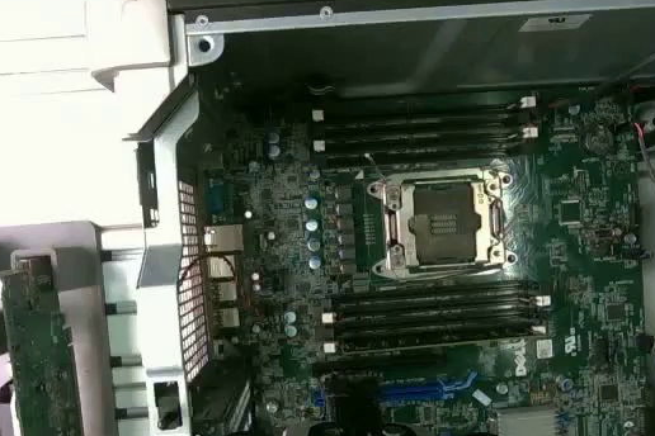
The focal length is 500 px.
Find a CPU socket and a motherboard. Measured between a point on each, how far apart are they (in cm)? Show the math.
CPU socket: at (442, 213), depth: about 34.9 cm
Motherboard: at (436, 250), depth: about 35.0 cm
Offset in the image plane: about 2.6 cm
Depth offset = 35.0 - 34.9 = 0.1 cm
Distance = sqrt(offset in the image plane^2 + depth offset^2) = sqrt(2.6^2 + 0.1^2) = 2.6 cm
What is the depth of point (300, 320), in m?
0.352
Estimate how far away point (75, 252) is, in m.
0.350
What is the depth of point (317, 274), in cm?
35.1
